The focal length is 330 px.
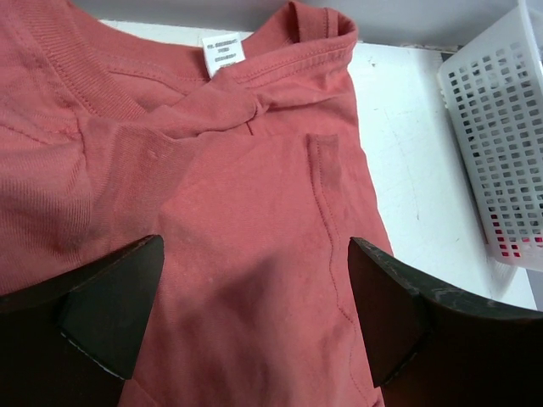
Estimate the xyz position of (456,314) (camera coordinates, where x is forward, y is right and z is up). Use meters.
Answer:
(0.064, 0.036, -0.021)

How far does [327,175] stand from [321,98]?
0.174 ft

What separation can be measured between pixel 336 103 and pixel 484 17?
26.7 cm

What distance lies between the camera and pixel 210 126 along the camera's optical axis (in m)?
0.170

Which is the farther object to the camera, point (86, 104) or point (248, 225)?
point (248, 225)

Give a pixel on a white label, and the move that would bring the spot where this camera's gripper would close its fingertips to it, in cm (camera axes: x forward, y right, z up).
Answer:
(221, 54), offset (3.1, -2.1, 10.1)

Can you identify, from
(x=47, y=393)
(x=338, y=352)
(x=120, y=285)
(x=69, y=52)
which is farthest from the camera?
(x=338, y=352)

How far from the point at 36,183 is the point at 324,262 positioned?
168 millimetres

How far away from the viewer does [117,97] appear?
0.467 feet

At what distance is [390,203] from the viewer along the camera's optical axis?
0.297 meters

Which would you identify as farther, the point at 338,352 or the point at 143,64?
the point at 338,352

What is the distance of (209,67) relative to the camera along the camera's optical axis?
0.574 feet

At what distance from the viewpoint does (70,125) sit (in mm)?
129

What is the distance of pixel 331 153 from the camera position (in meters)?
0.235

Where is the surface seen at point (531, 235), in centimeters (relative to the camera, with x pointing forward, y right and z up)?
(39.1, 31.4, -3.5)

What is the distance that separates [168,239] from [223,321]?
0.163 feet

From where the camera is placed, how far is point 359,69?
30.0cm

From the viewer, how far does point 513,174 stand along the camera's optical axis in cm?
38.2
